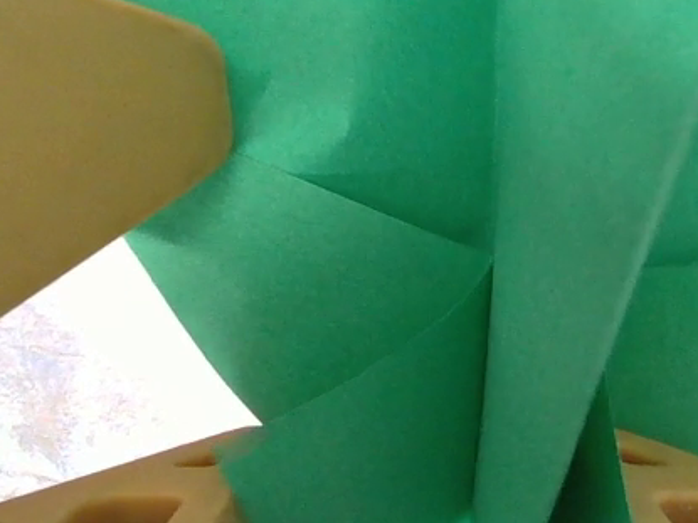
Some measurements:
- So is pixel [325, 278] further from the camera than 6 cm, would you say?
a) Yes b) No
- a)
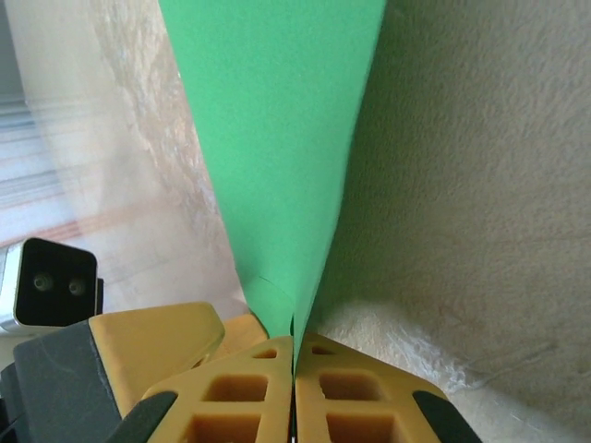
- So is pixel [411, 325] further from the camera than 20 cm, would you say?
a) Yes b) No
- b)
